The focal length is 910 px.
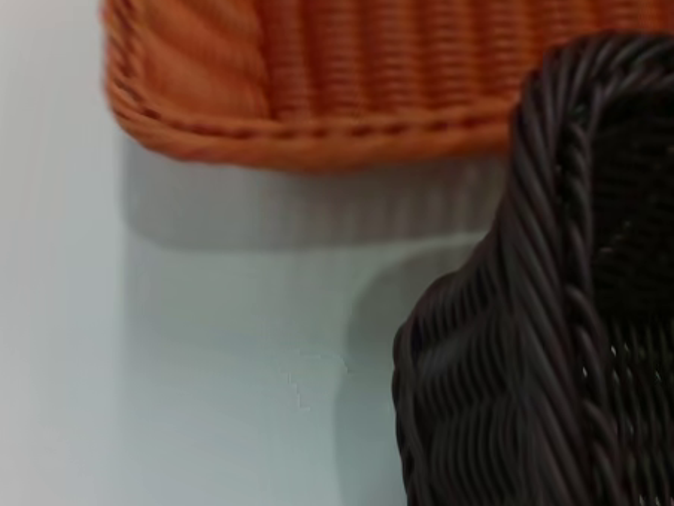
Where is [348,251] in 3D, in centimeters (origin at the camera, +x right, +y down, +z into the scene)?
(0.5, -0.1, 36.6)

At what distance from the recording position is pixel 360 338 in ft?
1.158

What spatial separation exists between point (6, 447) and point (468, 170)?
21.6 centimetres

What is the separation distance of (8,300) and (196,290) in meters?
0.082

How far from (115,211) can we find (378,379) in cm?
13.7

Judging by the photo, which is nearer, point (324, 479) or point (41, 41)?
point (324, 479)

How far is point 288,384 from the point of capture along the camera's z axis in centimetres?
35.3

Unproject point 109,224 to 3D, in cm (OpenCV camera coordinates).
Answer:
(-9.7, -1.2, 39.1)

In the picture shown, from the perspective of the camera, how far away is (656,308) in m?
0.329

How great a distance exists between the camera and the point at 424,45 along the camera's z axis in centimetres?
38.7

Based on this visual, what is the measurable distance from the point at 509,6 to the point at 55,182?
8.21 inches

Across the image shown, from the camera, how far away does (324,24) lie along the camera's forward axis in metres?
0.397

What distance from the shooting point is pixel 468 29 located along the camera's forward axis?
0.386 m

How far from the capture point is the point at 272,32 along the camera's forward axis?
1.308ft

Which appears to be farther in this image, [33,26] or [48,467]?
[33,26]

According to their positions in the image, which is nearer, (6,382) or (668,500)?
(668,500)

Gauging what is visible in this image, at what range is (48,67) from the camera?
423 millimetres

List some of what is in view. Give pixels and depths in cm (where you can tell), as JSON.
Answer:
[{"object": "orange basket", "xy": [442, 38], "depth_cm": 38.7}, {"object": "brown basket", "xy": [621, 382]}]
